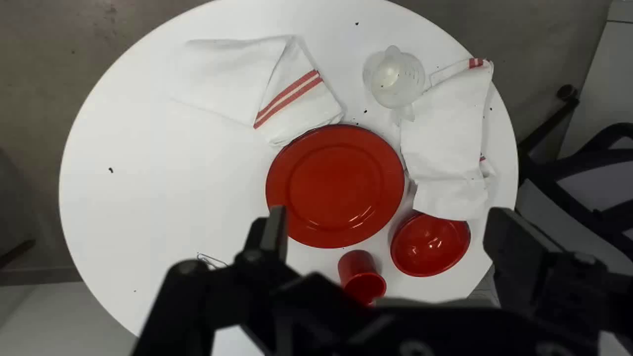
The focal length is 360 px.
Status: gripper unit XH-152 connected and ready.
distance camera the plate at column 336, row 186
67.5 cm.

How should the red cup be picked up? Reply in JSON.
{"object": "red cup", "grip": "around the sides", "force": "gentle", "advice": "lift slowly and avoid knocking nearby items"}

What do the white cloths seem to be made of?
They seem to be made of woven fabric, perhaps cotton.

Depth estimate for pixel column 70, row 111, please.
Roughly 133.1 cm.

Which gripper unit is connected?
XH-152

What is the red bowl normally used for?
It is normally used for holding or serving food.

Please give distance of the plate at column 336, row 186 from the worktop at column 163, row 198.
approx 31.6 cm

